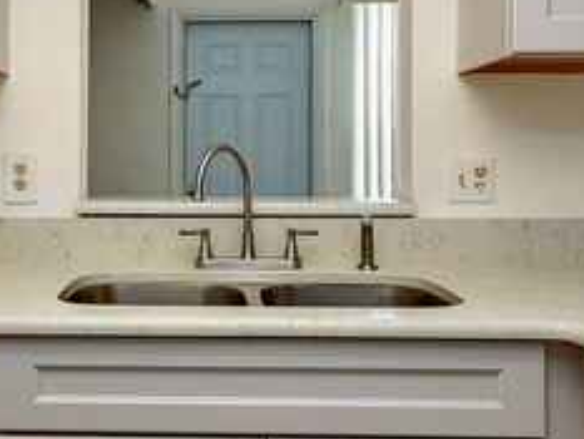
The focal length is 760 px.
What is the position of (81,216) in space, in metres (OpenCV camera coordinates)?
(-0.51, -0.01, 1.78)

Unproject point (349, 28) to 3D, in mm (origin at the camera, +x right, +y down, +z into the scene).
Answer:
(298, -1067, 4266)

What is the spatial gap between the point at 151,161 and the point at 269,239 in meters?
2.47

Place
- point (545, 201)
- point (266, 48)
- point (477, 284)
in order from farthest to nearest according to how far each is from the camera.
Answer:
point (266, 48)
point (545, 201)
point (477, 284)

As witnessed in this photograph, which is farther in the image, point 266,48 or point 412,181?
point 266,48

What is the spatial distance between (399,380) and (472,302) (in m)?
0.24

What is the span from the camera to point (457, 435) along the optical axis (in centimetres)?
129

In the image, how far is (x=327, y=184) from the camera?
429cm

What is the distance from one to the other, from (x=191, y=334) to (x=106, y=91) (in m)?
3.17

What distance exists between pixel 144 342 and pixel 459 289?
2.15ft

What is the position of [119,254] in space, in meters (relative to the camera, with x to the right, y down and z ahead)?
(-0.42, 0.08, 1.78)

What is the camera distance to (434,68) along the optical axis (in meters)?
1.88

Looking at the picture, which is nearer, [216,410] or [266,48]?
[216,410]

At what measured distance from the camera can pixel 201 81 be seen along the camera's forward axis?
424 centimetres

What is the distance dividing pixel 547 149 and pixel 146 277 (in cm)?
100

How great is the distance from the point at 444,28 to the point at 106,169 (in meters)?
2.69

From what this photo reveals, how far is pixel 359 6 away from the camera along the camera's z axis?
425cm

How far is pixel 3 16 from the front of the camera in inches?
67.0

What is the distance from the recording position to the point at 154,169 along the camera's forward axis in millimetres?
4174

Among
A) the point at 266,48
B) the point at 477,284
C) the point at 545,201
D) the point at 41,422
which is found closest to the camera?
the point at 41,422

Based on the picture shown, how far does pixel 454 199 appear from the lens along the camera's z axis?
6.20ft

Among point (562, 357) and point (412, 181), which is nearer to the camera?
point (562, 357)

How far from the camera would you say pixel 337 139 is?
428cm
